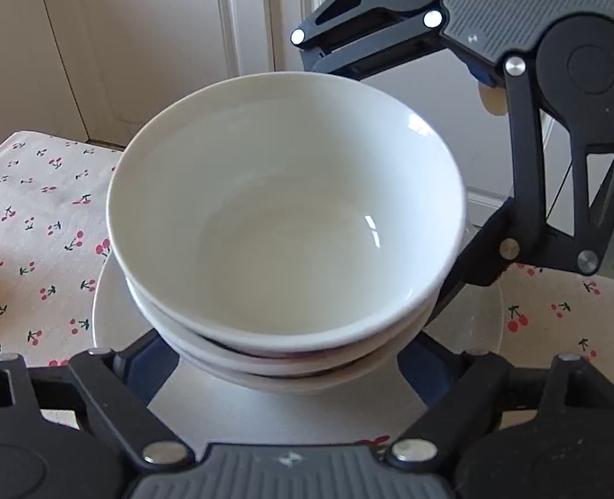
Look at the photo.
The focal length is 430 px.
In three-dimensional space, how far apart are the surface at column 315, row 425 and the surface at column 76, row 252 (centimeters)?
19.4
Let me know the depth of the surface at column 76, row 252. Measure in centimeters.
25.7
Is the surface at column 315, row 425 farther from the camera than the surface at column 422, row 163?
yes
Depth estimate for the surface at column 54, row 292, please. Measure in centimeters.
23.4
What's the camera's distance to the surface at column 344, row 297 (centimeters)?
14.3
